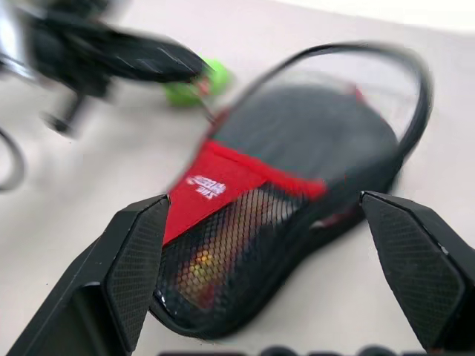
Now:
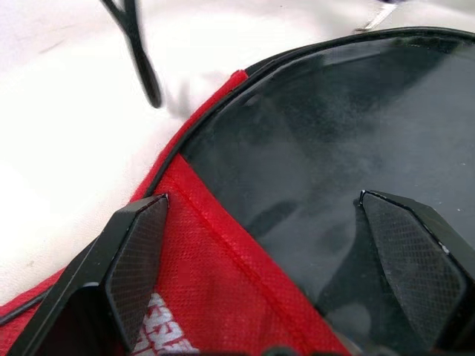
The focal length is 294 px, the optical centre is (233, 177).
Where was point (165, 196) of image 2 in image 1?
on the gripper
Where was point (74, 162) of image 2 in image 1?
out of view
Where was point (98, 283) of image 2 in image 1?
on the gripper
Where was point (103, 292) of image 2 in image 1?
on the gripper
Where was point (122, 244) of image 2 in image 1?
on the gripper
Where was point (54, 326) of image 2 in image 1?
on the gripper
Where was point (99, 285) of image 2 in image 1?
on the gripper
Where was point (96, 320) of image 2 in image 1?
on the gripper
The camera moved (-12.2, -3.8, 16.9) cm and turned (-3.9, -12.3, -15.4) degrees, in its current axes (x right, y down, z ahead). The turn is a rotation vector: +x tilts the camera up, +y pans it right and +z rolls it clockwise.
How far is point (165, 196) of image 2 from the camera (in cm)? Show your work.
Same point in image 1: it moves with the camera, so can't triangulate
Estimated depth ≈ 10.0 cm
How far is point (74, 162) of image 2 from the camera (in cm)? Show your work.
Same point in image 1: out of view, so can't triangulate
Estimated depth ≈ 12.9 cm
